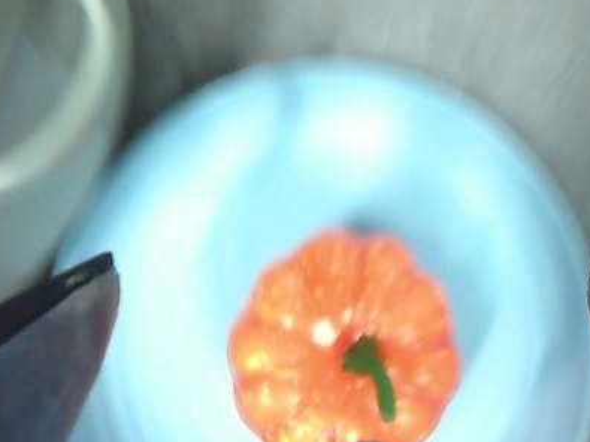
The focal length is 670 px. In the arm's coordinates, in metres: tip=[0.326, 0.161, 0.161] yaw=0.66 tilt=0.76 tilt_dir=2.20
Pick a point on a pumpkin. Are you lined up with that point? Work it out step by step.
Pumpkin: pixel (345, 359)
Spot straight below the gripper: (345, 324)
Gap right in the picture: about 0.001 m
Gap up in the picture: about -0.011 m
Picture right, in the arm's axes = (cos(yaw), sin(yaw)) = (cos(0.66), sin(0.66)) = (0.790, 0.613)
Picture up, in the arm's axes = (-sin(yaw), cos(yaw)) = (-0.613, 0.790)
Move = gap right * picture right + gap up * picture up = 0.001 * (0.790, 0.613) + (-0.011) * (-0.613, 0.790) = (0.008, -0.008) m
Goal = tip + move = (0.326, 0.161) + (0.008, -0.008) = (0.334, 0.153) m
Length of the move = sqrt(0.008^2 + (-0.008)^2) = 0.011 m
Lined up (within 0.02 m)? 0.011 < 0.02, so yes
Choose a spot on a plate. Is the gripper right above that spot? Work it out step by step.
Plate: pixel (317, 151)
Spot straight below the gripper: (345, 324)
Gap right in the picture: about -0.012 m
Gap up in the picture: about 0.078 m
Picture right, in the arm's axes = (cos(yaw), sin(yaw)) = (cos(0.66), sin(0.66)) = (0.790, 0.613)
Picture up, in the arm's axes = (-sin(yaw), cos(yaw)) = (-0.613, 0.790)
Move = gap right * picture right + gap up * picture up = -0.012 * (0.790, 0.613) + 0.078 * (-0.613, 0.790) = (-0.057, 0.054) m
Goal = tip + move = (0.326, 0.161) + (-0.057, 0.054) = (0.269, 0.215) m
Length of the move = sqrt((-0.057)^2 + 0.054^2) = 0.079 m
Lined up (within 0.02 m)? 0.079 >= 0.02, so no
